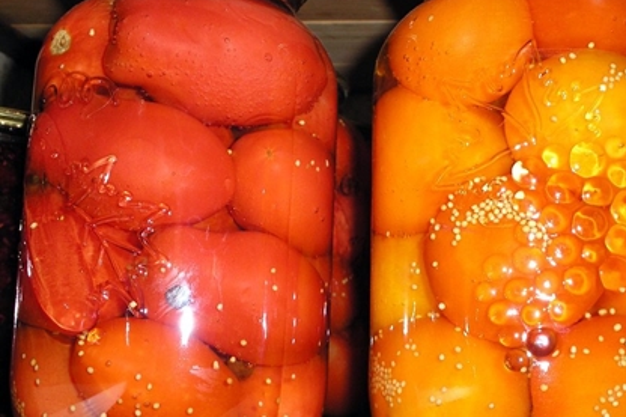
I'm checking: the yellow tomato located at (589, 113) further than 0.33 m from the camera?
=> yes
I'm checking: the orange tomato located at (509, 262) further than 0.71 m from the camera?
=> no
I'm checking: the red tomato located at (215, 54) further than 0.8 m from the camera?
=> no
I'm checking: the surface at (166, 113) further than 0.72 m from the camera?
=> no
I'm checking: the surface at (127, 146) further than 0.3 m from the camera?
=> yes
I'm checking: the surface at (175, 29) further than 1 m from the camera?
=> no
